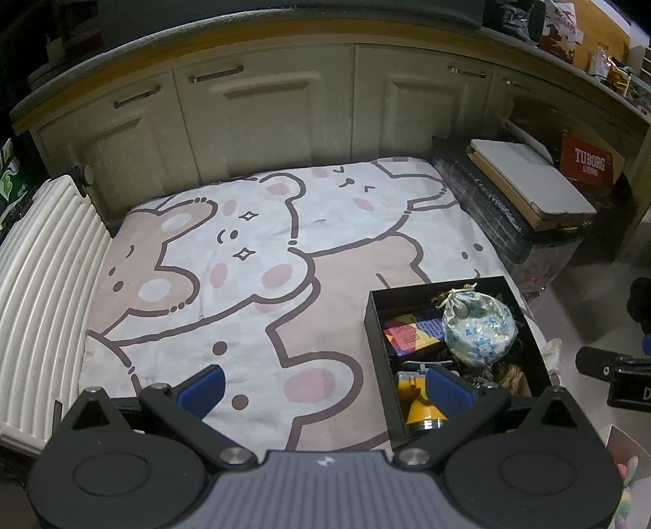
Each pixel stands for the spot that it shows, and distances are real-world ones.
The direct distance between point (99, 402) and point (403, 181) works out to 62 centimeters.
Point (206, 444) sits 6 centimeters from the camera.
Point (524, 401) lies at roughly 8 centimeters from the camera.
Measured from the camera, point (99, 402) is 7 centimeters away.
